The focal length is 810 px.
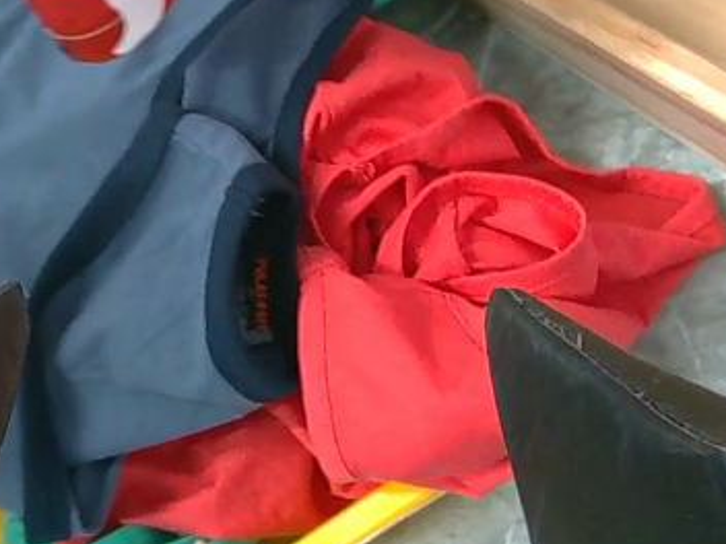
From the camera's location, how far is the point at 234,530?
0.316 m

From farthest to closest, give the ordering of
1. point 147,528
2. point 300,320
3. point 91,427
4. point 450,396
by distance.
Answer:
point 147,528
point 91,427
point 300,320
point 450,396

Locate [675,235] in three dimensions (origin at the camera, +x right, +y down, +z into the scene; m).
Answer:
(0.116, -0.014, 0.316)

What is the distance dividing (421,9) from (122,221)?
0.198m

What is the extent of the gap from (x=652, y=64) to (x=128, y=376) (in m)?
0.224

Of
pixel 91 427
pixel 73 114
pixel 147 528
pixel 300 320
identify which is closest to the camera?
pixel 300 320

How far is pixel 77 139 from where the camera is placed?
350 millimetres

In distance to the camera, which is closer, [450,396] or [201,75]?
[450,396]

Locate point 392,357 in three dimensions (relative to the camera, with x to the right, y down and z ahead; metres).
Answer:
(0.009, 0.027, 0.261)

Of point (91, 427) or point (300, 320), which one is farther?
point (91, 427)

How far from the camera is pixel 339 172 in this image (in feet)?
0.975

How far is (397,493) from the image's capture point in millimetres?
292

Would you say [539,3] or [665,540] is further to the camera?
[539,3]

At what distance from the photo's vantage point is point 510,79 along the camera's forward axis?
38.5 cm

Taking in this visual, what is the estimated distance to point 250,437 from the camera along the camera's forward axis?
322 mm

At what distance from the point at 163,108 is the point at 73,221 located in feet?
0.197

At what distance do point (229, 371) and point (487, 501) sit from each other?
12.9 centimetres

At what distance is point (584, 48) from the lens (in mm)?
332

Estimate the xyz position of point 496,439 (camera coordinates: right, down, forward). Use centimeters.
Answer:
(3.9, 5.0, 25.4)

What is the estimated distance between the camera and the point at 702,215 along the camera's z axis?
320 millimetres

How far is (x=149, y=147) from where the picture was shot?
31.3 cm

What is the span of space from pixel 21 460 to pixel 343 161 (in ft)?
0.535

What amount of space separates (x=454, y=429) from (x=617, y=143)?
0.167 m
